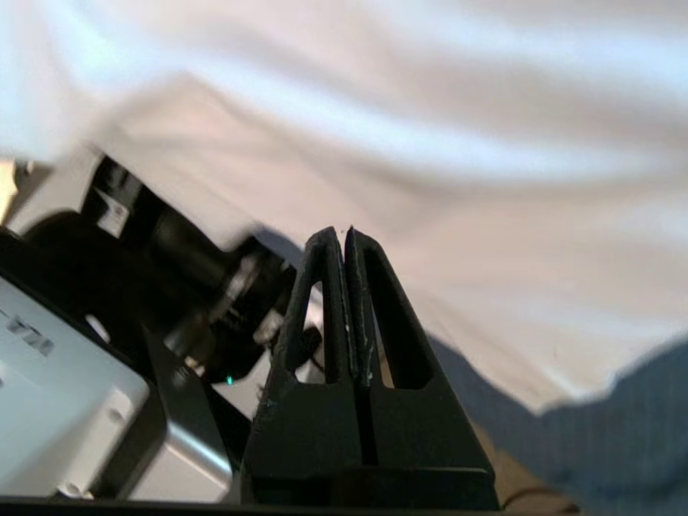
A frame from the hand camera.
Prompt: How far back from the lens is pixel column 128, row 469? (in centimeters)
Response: 32.3 cm

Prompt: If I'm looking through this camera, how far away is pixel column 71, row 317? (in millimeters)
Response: 324 mm

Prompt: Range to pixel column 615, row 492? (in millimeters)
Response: 216 mm

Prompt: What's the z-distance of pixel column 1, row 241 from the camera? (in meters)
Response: 0.346 m

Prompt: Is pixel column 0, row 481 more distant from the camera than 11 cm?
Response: Yes

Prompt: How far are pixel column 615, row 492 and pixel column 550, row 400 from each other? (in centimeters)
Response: 5.3 cm

